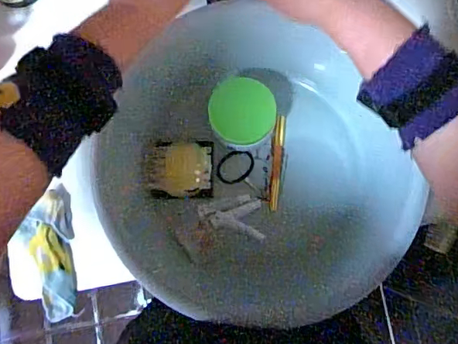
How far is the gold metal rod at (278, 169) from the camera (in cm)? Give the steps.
Endpoints: (279, 115), (274, 210)
Real size ≈ 13.8 cm
Apparent size = √((279 - 274)² + (210 - 115)²) = 95 px
Focal length ≈ 480 px
Distance = focal length · real size / apparent size = 480 · 13.8 / 95 = 69.7 cm
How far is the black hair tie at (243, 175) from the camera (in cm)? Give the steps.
Endpoints: (216, 167), (254, 167)
Real size ≈ 5.5 cm
Apparent size = 254 - 216 = 38 px
Distance = focal length · real size / apparent size = 480 · 5.5 / 38 = 69.5 cm
